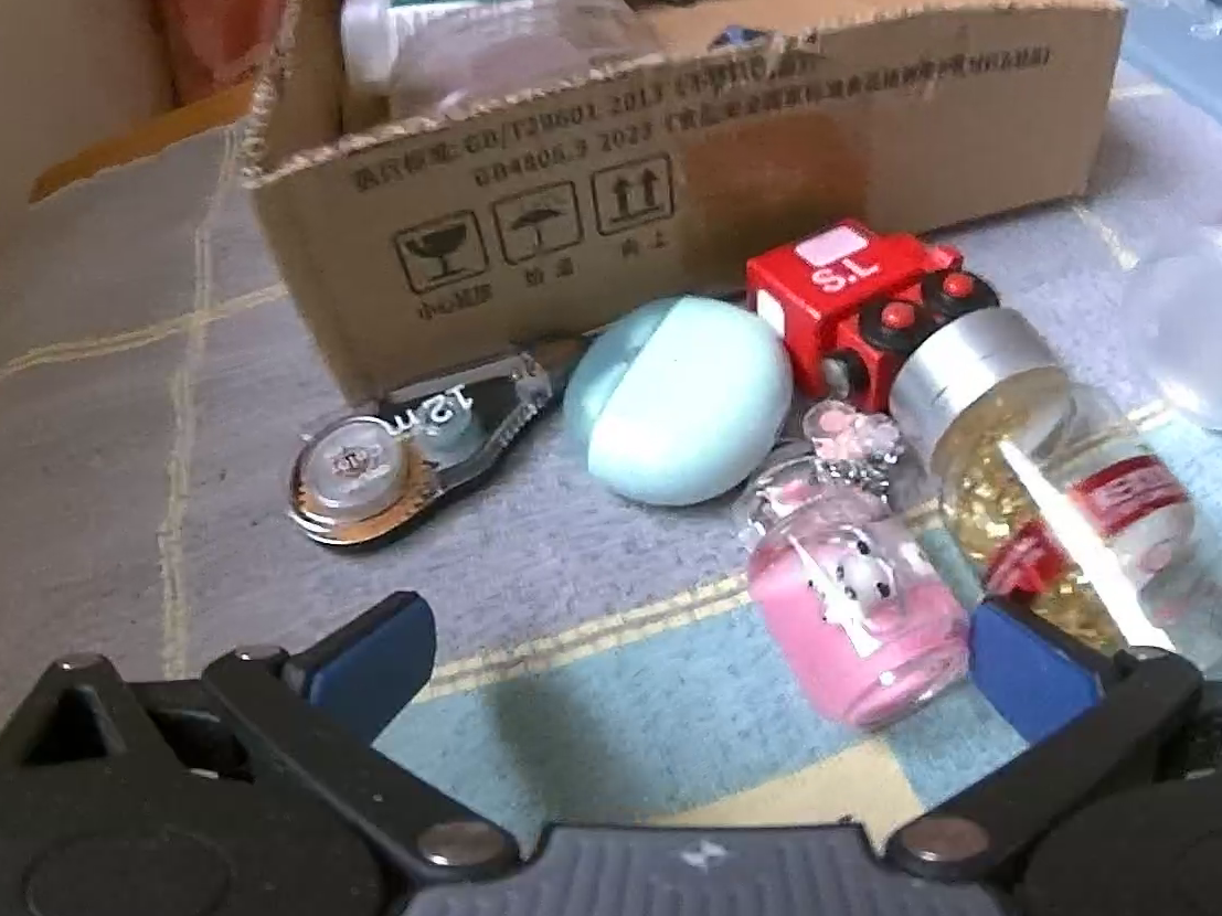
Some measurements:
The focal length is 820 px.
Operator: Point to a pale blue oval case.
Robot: (680, 405)
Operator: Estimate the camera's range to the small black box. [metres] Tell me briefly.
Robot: I don't see any small black box in this image.
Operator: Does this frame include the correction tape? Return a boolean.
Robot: true
